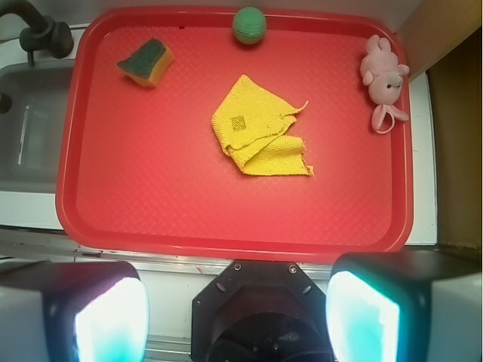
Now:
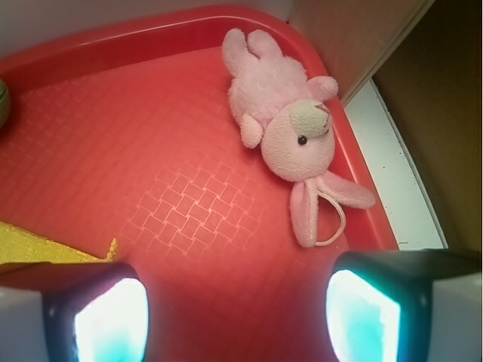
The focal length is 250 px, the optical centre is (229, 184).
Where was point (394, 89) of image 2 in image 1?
[435, 82]
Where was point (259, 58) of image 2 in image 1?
[381, 49]
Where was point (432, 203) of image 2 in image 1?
[435, 139]
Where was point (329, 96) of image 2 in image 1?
[404, 73]
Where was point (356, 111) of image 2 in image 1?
[413, 86]
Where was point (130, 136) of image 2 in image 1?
[312, 65]
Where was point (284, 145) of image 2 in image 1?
[380, 86]
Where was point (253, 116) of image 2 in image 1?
[371, 72]
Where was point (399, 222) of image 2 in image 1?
[416, 140]
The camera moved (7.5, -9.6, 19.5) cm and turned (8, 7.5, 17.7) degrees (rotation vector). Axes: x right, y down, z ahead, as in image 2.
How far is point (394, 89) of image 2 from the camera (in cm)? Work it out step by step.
Same point in image 1: (435, 82)
Lens distortion: too large to triangulate
Estimated depth ≈ 15.0 cm
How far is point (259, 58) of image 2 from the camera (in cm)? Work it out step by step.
Same point in image 1: (381, 49)
Lens distortion: too large to triangulate
Estimated depth ≈ 12.5 cm
